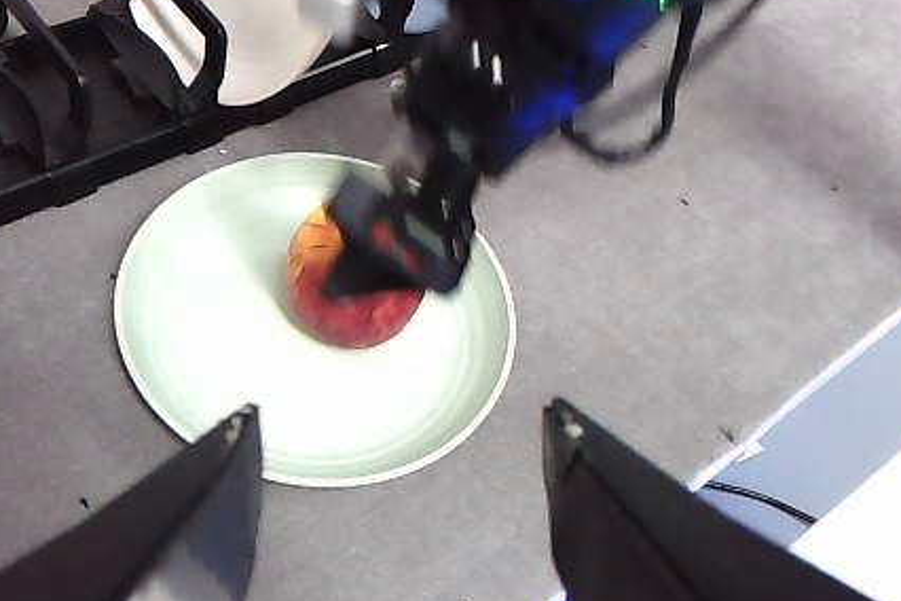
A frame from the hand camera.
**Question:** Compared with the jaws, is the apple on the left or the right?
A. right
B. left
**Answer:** B

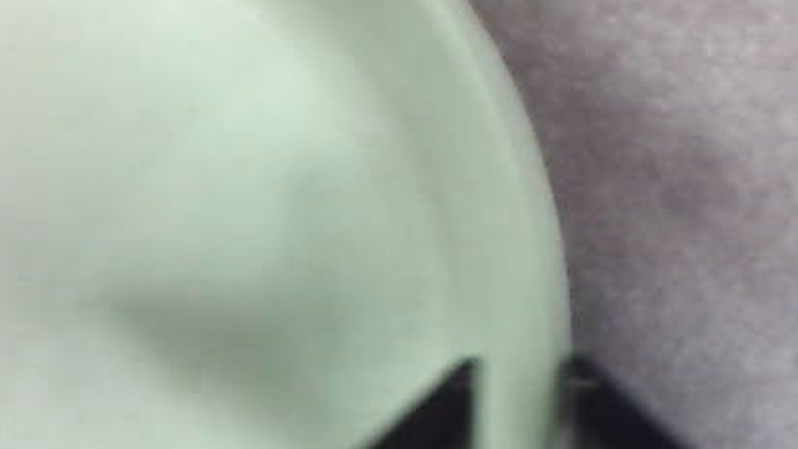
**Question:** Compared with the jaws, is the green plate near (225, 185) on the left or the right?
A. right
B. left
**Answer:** B

